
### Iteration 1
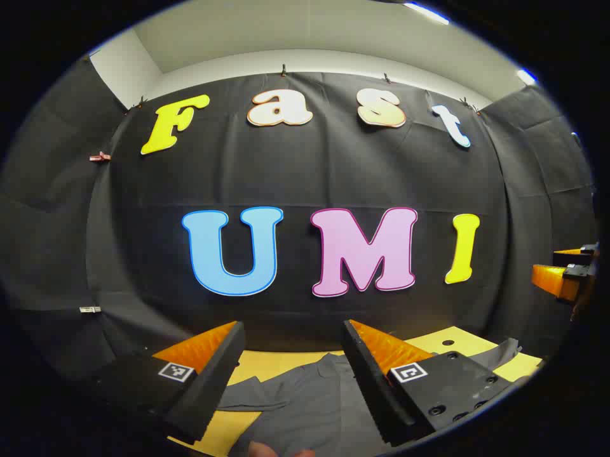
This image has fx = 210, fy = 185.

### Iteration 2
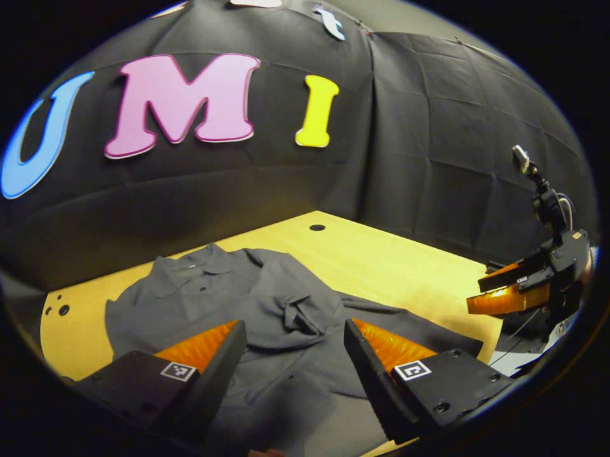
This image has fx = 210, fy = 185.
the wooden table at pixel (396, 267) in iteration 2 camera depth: 476 millimeters
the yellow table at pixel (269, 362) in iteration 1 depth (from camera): 574 millimeters
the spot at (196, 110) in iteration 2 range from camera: 335 millimeters
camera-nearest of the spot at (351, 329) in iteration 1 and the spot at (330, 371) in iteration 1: The spot at (351, 329) in iteration 1
